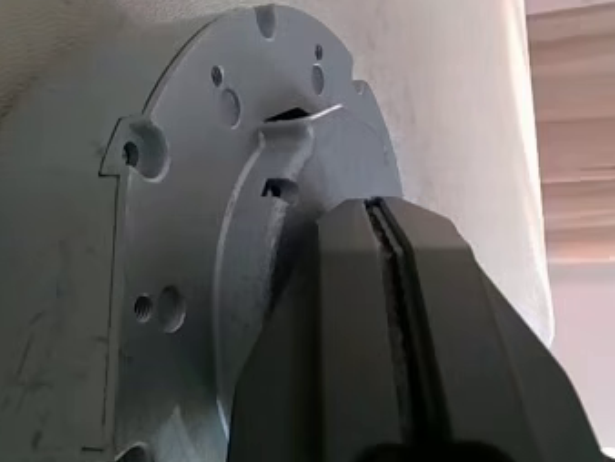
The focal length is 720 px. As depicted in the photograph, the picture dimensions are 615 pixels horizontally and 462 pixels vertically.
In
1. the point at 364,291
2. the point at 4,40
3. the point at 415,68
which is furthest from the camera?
the point at 415,68

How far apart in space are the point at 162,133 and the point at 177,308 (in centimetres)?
2.0

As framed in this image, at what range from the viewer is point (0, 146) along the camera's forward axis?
0.087 metres

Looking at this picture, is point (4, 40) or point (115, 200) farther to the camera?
point (4, 40)

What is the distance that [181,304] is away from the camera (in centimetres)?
8.2

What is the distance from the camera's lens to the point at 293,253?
0.337ft

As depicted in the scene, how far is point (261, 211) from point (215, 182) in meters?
0.010

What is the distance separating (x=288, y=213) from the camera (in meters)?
0.102

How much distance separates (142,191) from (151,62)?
0.019 meters

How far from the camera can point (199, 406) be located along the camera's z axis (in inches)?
3.37

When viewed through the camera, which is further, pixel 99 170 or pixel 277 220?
pixel 277 220

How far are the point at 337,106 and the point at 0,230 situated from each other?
0.057 meters

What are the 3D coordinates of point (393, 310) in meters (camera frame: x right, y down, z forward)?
(0.009, 0.008, 0.073)

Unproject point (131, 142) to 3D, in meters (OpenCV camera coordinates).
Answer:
(-0.020, -0.010, 0.079)

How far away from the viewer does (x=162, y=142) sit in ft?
0.265

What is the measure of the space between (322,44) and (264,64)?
1.8 centimetres

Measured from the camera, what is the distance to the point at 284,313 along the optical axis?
0.258 feet

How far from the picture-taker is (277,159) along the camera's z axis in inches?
3.95

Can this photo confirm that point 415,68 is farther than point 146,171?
Yes

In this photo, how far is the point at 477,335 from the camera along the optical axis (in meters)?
0.067

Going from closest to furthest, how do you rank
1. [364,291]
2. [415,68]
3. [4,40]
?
[364,291], [4,40], [415,68]

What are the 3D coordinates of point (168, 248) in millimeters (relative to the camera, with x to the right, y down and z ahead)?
(-16, 2, 80)
